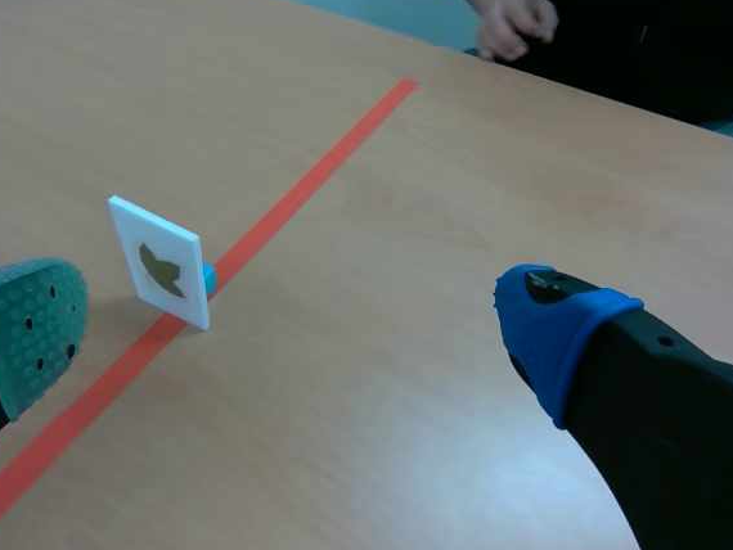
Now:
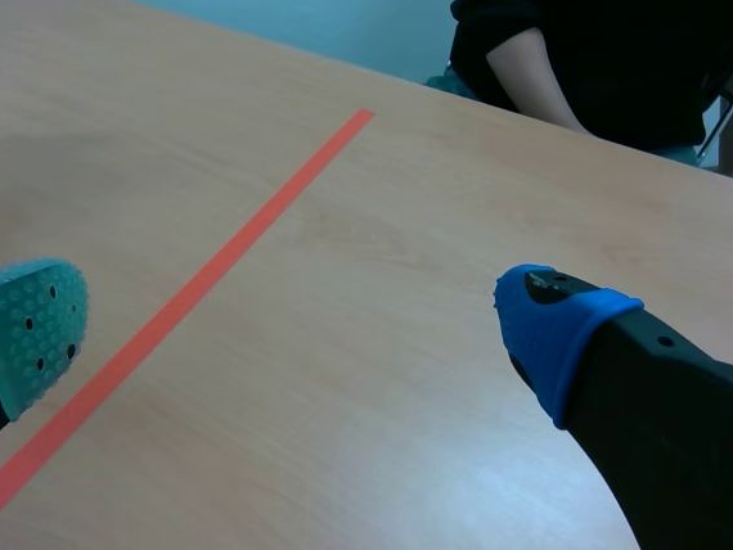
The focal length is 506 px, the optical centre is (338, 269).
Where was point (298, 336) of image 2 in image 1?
[341, 310]
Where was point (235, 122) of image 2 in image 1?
[276, 89]
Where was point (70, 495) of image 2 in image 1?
[111, 460]
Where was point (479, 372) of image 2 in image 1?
hidden
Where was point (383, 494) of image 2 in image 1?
[427, 475]
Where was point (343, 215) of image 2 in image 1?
[387, 187]
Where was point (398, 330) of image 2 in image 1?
[443, 308]
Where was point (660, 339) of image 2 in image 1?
on the gripper
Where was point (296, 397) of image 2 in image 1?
[338, 372]
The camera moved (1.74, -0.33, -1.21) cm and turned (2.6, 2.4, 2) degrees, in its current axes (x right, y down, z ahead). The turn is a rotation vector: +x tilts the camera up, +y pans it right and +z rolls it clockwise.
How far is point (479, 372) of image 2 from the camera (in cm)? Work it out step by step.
Same point in image 1: hidden, so can't triangulate
Estimated depth ~ 36.5 cm
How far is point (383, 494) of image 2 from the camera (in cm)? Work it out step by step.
Same point in image 1: (427, 475)
Lens distortion: small
Corrected for the turn = (427, 475) rotated by (-2.6, -2.4, -2) degrees = (414, 498)
Disparity in x = 414 - 383 = 31 px
Pixels from centre = 414 - 338 = 76 px
Depth = (focal length * move right - pixels from centre * move ahead) / disparity = (506 * 1.74 - 76 * (-1.21)) / 31 = (880.44 - (-91.96)) / 31 = 972.4 / 31 = 31.4 cm
